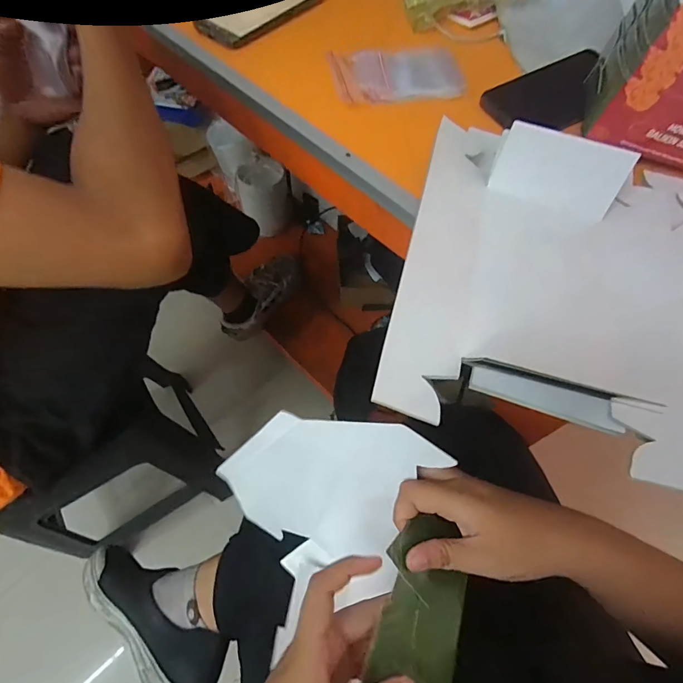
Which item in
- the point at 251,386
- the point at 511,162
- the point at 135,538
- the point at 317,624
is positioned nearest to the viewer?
the point at 317,624

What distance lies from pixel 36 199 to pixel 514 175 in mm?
367

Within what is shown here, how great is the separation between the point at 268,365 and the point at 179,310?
29.8 cm

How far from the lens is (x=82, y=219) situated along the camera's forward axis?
27.8 centimetres

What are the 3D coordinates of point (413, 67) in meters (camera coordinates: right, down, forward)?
(0.081, -0.308, 0.465)

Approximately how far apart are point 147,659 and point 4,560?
97.0 centimetres

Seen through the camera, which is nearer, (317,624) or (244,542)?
(317,624)

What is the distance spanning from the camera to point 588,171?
1.171 feet

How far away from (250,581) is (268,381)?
2.557ft

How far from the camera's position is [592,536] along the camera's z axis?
0.28 meters

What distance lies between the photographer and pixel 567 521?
0.947ft

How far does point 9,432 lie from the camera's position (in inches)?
18.87

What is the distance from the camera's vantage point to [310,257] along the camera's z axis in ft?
4.16

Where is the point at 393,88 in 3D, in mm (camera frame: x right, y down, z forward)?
(57, -277, 454)

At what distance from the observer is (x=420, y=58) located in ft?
1.56

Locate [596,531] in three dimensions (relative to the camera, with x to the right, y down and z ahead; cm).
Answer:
(17.7, 13.2, 28.6)

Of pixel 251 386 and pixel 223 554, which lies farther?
pixel 251 386

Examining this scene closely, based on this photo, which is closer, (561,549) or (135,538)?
(561,549)

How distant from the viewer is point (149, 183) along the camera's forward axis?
0.31 metres

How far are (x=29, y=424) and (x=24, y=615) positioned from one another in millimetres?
959

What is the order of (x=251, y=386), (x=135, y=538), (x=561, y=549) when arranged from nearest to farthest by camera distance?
1. (x=561, y=549)
2. (x=135, y=538)
3. (x=251, y=386)

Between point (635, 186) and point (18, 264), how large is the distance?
52.0 cm

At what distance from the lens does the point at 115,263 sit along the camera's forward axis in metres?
0.29
